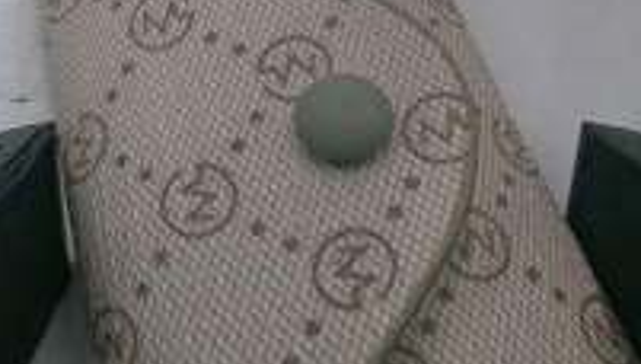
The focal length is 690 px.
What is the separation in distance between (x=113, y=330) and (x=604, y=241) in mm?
59

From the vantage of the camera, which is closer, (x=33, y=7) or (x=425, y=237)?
(x=425, y=237)

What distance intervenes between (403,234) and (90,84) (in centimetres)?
4.2

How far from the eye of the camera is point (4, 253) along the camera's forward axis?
0.07 meters

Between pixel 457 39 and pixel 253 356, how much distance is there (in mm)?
49

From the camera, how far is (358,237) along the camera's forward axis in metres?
0.07

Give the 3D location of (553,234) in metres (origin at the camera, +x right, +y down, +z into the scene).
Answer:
(0.026, 0.006, 0.080)

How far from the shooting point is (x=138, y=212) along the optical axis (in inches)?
2.93

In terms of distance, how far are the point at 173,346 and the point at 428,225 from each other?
28 mm

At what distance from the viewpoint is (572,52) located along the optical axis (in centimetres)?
12.2

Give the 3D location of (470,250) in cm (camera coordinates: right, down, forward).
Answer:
(1.5, 0.7, 7.5)

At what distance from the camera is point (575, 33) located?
0.406 feet

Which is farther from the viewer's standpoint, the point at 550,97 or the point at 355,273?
the point at 550,97

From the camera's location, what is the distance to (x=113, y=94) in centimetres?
8.1

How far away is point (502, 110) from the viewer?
3.50 inches

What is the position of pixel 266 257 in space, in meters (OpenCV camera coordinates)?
(-0.006, 0.007, 0.069)

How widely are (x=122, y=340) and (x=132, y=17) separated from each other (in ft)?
0.13

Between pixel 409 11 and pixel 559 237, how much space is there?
1.29 inches

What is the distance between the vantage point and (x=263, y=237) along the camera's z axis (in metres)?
0.07

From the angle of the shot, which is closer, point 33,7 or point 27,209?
point 27,209

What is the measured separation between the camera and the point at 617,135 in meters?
0.09
